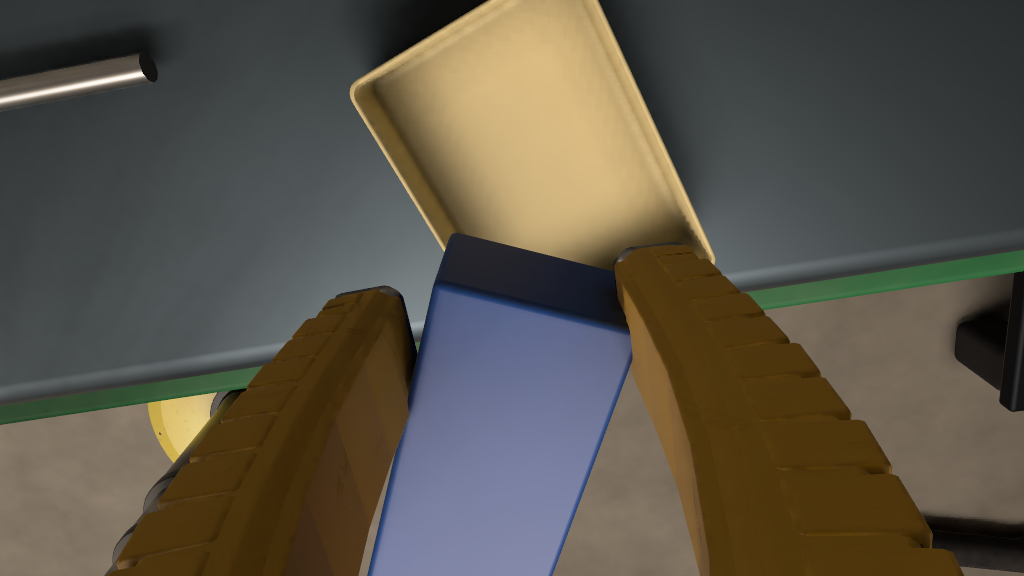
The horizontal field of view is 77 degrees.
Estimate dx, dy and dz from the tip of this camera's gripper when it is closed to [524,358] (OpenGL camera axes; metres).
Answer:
(0.002, -0.008, 0.017)

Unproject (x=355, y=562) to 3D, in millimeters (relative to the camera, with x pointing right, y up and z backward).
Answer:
(-27, -47, -111)

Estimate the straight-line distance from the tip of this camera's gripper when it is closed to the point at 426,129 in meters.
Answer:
0.32

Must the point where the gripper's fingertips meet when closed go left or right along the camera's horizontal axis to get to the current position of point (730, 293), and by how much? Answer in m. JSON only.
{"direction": "right", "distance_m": 0.043}

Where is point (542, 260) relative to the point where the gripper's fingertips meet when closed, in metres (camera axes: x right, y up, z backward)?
(0.008, 0.017, -0.008)

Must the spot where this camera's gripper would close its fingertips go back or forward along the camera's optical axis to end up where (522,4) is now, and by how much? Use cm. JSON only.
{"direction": "forward", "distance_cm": 26.2}

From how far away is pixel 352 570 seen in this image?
10.9 centimetres

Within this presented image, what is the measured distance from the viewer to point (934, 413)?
4.886 feet

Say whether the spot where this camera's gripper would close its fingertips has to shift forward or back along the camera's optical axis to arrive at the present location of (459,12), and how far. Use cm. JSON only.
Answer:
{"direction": "forward", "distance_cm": 26.7}

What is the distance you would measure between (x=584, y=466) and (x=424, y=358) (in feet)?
0.16

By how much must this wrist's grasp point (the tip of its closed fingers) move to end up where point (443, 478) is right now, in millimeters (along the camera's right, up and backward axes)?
(-18, -40, 4)

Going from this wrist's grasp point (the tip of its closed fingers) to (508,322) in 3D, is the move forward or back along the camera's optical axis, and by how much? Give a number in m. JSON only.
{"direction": "back", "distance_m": 0.020}

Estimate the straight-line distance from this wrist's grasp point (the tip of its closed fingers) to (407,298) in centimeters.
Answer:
35.3

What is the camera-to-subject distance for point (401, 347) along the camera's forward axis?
0.16 m

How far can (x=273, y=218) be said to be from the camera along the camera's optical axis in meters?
0.49

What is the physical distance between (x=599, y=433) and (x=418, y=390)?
4.6 cm

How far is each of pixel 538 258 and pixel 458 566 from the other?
0.09 m

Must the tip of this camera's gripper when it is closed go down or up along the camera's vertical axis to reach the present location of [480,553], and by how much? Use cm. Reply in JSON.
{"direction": "down", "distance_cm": 6.3}

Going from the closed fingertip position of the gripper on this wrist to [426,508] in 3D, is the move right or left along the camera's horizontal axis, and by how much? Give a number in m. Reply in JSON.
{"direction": "left", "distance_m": 0.023}

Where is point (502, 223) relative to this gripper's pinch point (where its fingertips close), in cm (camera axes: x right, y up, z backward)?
(-0.8, 5.8, -31.7)
